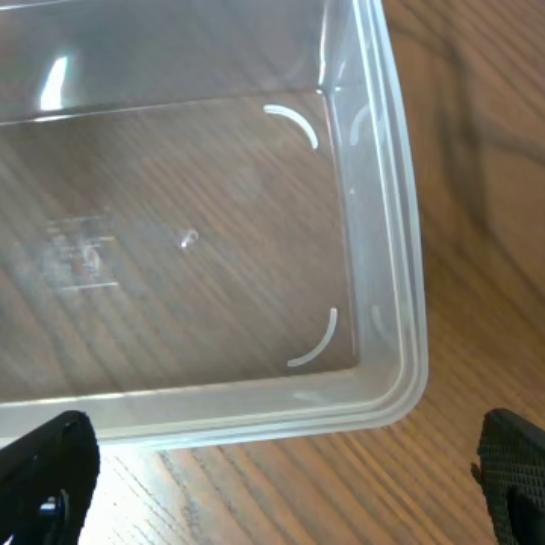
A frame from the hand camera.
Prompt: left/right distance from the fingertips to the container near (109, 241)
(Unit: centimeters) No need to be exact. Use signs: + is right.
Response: -10

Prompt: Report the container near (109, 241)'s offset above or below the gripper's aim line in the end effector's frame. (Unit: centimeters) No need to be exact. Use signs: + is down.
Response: 3

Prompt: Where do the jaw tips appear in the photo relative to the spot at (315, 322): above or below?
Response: below

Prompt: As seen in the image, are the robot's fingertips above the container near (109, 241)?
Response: no

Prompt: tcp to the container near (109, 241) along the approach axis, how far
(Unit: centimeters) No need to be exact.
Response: 18

